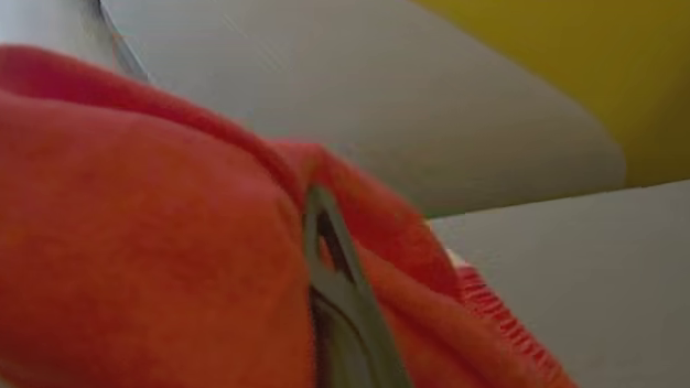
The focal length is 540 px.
Looking through the camera, the spot at [689, 221] is about 632 millimetres away.
Comparing the spot at [658, 345] and the spot at [615, 39], the more distant object is the spot at [615, 39].
Looking at the spot at [591, 25] and the spot at [610, 261], the one further back is the spot at [591, 25].
A string stretched from the spot at [658, 345] to the spot at [689, 221] would measure 256 millimetres.
The camera is separated from the spot at [628, 94] by 944 millimetres.
